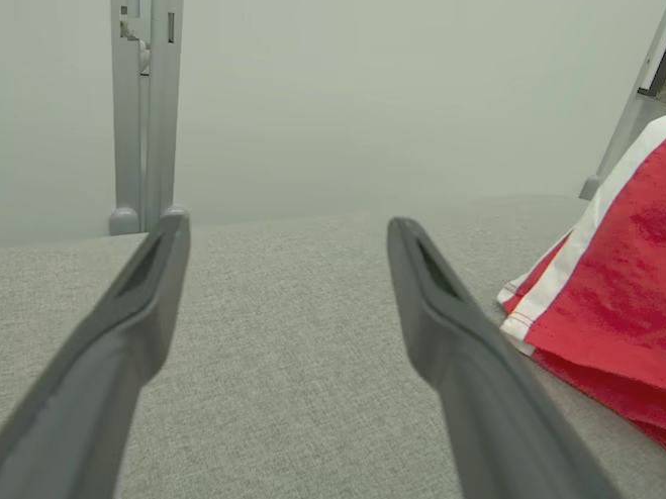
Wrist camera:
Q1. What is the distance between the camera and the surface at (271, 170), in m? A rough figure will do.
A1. Approximately 0.73m.

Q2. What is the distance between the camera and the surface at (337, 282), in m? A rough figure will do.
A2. Approximately 0.36m.

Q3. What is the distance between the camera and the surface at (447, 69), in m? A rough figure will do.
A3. Approximately 0.80m.

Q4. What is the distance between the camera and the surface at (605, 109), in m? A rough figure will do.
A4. Approximately 1.05m.

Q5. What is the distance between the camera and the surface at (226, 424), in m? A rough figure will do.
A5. Approximately 0.23m.

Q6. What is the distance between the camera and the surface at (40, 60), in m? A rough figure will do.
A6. Approximately 0.51m.

